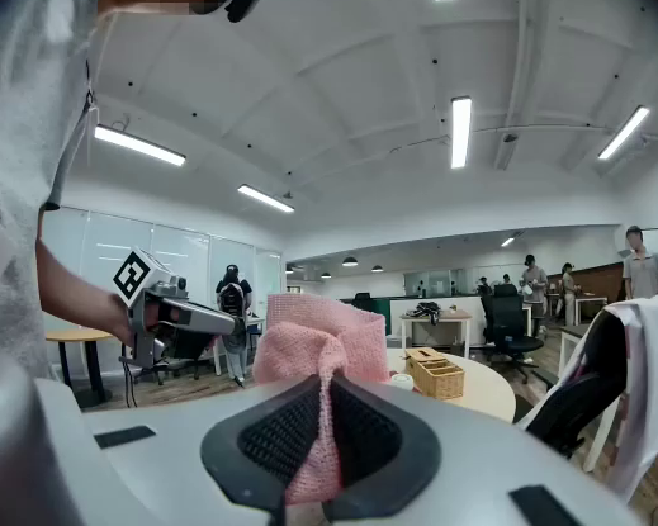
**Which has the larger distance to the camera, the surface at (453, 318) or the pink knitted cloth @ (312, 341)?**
the surface at (453, 318)

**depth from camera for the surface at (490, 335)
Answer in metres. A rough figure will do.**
approximately 2.2 meters

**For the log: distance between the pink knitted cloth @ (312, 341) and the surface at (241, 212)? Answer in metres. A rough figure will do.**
approximately 4.8 meters

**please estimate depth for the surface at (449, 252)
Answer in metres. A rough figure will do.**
approximately 5.5 meters

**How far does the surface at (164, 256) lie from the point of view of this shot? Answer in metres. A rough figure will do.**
approximately 2.8 meters

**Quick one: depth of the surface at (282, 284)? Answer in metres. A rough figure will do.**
approximately 5.0 meters

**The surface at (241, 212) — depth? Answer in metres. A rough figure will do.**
approximately 4.3 meters

